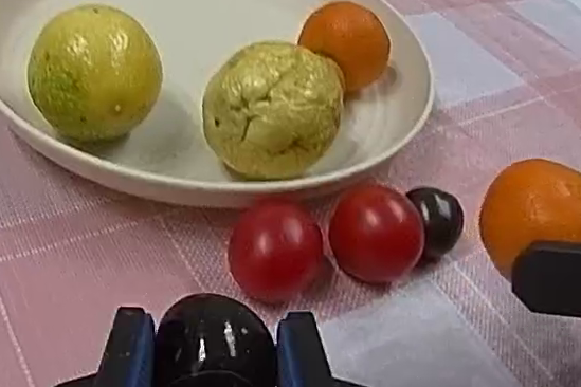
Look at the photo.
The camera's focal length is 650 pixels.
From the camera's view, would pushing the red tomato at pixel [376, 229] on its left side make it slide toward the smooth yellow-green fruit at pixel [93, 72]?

no

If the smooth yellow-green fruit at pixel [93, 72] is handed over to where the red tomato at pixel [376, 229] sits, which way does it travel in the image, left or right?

right

